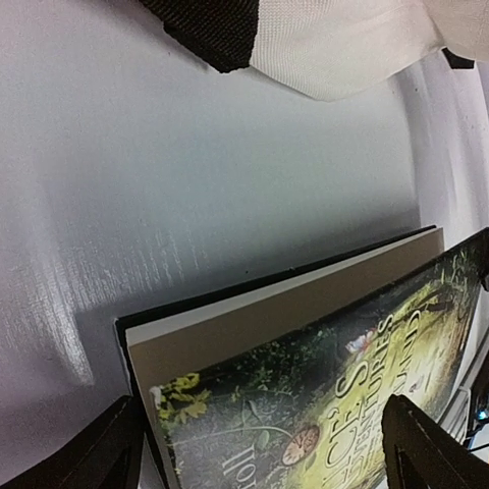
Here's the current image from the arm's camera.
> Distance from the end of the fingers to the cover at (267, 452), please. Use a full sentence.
The Euclidean distance from the gripper fingertips to the cover at (267, 452) is 1.3 cm.
